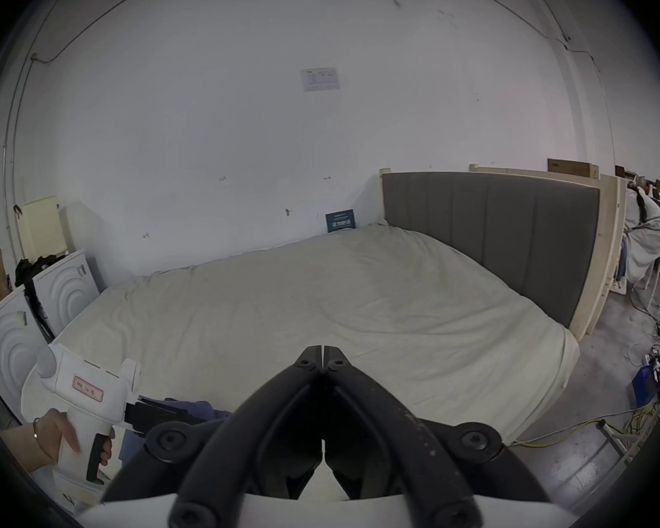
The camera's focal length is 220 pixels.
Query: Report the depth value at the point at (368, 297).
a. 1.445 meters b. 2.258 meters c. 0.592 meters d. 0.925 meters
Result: c
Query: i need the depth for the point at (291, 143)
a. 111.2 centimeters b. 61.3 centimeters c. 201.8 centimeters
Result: a
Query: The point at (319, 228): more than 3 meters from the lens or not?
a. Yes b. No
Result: b
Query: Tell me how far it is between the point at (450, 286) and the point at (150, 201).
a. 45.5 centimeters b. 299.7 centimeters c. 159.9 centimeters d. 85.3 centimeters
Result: c
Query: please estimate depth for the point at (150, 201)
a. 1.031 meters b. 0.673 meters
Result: a
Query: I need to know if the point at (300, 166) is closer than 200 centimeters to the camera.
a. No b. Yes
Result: b
